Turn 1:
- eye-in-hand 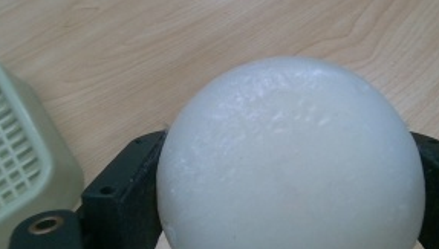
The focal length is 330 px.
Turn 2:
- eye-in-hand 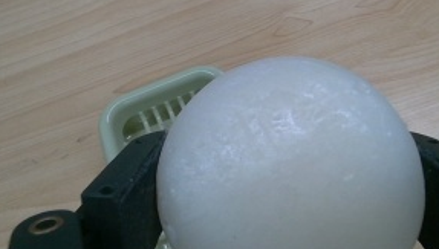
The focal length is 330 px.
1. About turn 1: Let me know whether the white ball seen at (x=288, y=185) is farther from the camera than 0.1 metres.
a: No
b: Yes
a
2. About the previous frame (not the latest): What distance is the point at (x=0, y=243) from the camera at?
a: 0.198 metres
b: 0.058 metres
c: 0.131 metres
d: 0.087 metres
a
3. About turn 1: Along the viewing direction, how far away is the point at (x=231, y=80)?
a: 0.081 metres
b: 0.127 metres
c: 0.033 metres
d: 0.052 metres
a
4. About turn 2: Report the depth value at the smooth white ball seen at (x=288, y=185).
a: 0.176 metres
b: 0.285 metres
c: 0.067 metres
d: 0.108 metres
c
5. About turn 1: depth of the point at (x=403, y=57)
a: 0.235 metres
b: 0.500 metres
a
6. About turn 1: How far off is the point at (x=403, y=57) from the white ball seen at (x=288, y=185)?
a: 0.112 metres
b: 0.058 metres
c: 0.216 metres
c
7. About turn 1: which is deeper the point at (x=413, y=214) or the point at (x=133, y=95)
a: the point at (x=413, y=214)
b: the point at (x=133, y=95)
b
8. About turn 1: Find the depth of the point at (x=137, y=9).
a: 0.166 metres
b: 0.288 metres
b
